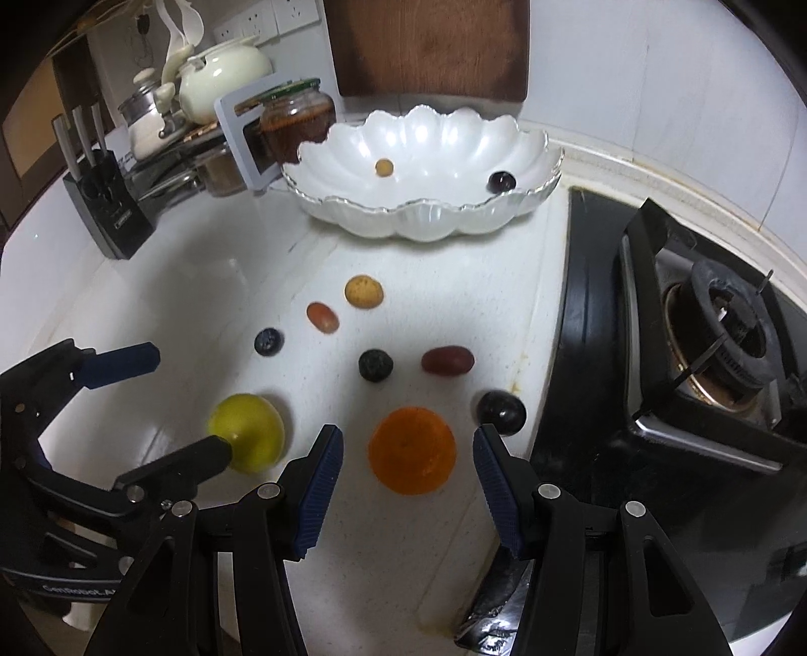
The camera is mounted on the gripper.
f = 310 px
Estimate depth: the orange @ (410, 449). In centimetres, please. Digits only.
14.0

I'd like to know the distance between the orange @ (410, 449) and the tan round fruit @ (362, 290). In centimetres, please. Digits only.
12.0

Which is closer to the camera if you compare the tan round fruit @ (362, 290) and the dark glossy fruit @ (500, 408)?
dark glossy fruit

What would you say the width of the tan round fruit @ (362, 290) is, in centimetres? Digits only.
2.8

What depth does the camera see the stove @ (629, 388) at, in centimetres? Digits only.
16.3

